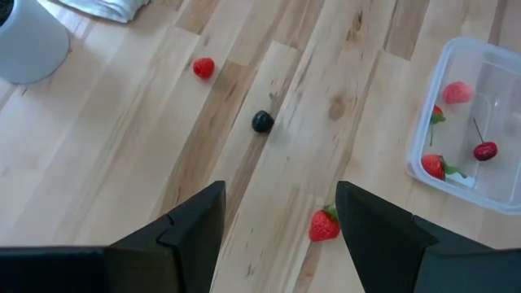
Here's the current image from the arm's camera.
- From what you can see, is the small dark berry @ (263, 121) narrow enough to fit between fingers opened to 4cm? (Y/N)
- Y
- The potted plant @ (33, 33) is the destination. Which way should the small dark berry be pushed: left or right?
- Left
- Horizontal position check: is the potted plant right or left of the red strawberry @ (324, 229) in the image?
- Left
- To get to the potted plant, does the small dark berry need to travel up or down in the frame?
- Up
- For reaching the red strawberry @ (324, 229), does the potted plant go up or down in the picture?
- Down
